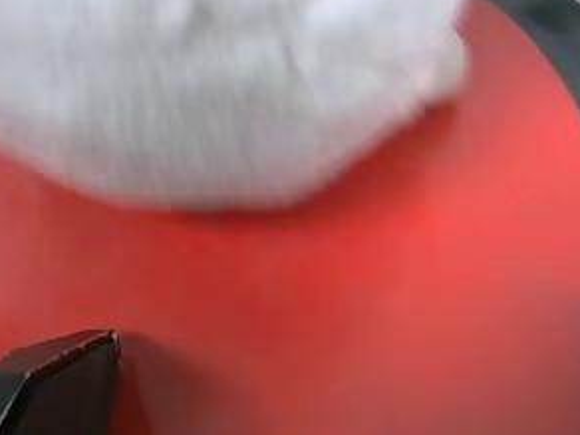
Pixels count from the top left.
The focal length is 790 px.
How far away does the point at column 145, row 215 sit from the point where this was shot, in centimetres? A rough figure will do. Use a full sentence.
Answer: The range from the camera to the point at column 145, row 215 is 11 cm.
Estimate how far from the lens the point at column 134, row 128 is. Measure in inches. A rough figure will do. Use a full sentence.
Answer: Along the camera's viewing axis, the point at column 134, row 128 is 4 in out.
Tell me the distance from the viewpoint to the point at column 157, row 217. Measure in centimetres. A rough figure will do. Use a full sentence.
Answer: From the lens, the point at column 157, row 217 is about 11 cm away.
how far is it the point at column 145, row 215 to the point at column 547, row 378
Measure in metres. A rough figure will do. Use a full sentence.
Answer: From the point at column 145, row 215 to the point at column 547, row 378 it is 0.06 m.
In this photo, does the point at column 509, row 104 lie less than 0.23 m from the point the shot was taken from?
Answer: yep
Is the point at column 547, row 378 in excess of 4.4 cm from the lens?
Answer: yep
